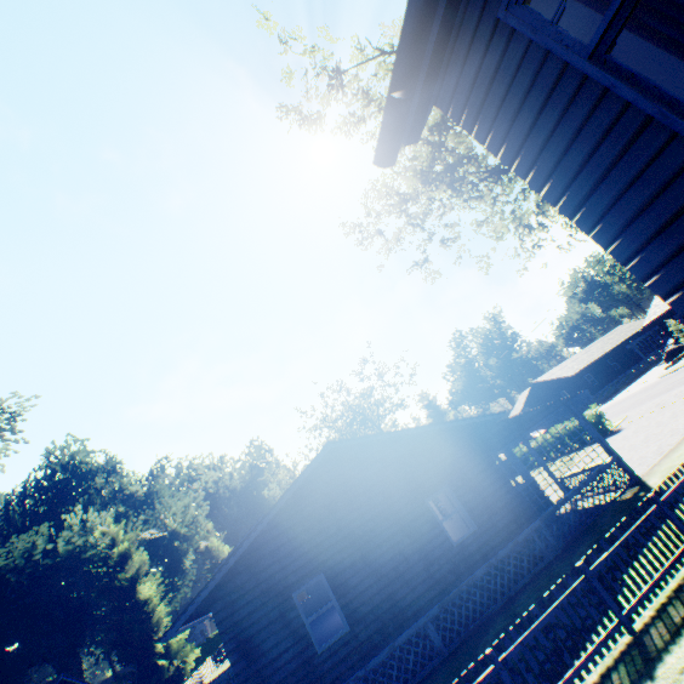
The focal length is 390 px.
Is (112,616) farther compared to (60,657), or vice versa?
(112,616)

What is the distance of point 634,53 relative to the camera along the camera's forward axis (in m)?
4.32

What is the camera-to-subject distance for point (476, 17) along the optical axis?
2.90 m

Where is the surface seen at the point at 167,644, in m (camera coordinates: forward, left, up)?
(30.32, 13.35, -23.17)

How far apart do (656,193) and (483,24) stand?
5.86ft

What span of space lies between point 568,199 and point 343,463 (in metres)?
12.0

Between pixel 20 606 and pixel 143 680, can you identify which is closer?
pixel 143 680

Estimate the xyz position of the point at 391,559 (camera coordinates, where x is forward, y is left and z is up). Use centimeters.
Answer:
(1222, -153, -673)

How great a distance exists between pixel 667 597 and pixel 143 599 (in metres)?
35.3

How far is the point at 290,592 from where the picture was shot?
1147 cm

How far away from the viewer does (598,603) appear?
294 inches

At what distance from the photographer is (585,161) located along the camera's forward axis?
268 centimetres

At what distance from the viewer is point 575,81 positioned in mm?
2525

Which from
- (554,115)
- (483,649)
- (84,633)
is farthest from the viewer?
(84,633)

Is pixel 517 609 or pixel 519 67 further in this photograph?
pixel 517 609

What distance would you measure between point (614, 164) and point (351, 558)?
1243 cm

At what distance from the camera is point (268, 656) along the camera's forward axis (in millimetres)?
10684

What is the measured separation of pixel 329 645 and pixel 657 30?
13.6m

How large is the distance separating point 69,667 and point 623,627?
5008cm

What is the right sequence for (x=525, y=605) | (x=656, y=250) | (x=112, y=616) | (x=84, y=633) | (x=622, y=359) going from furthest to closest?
1. (x=622, y=359)
2. (x=112, y=616)
3. (x=84, y=633)
4. (x=525, y=605)
5. (x=656, y=250)

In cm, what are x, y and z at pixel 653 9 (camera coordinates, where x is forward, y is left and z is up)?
(239, -195, 209)

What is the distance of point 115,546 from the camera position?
110 feet

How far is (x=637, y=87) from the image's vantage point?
90.8 inches
